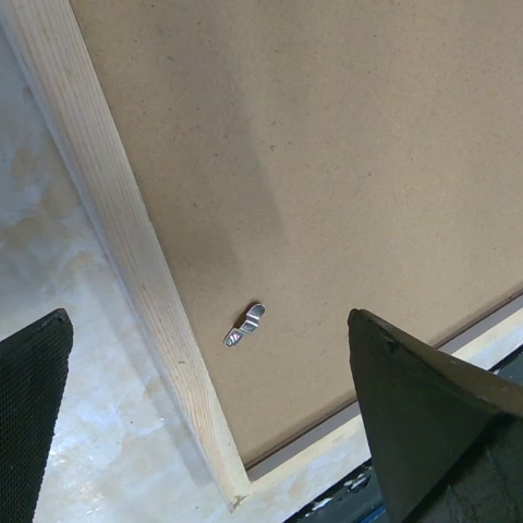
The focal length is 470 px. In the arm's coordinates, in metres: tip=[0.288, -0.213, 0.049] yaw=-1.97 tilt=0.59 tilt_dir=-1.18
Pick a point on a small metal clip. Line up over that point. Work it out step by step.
Small metal clip: pixel (252, 316)
Spot straight below the gripper: (170, 275)
Offset right in the image ≈ 0.037 m
Offset up in the image ≈ -0.029 m
Image right, in the arm's axes = (cos(yaw), sin(yaw)) = (cos(-1.97), sin(-1.97)) = (-0.389, -0.921)
Image up, in the arm's axes = (-sin(yaw), cos(yaw)) = (0.921, -0.389)
Move = offset right · image right + offset up · image up = 0.037 · (-0.389, -0.921) + (-0.029) · (0.921, -0.389) = (-0.041, -0.023) m
New position = tip + move = (0.288, -0.213) + (-0.041, -0.023) = (0.247, -0.236) m
Distance to move = √((-0.041)² + (-0.023)²) = 0.047 m
Already lined up (within 0.02 m)? 0.047 ≥ 0.02, so no
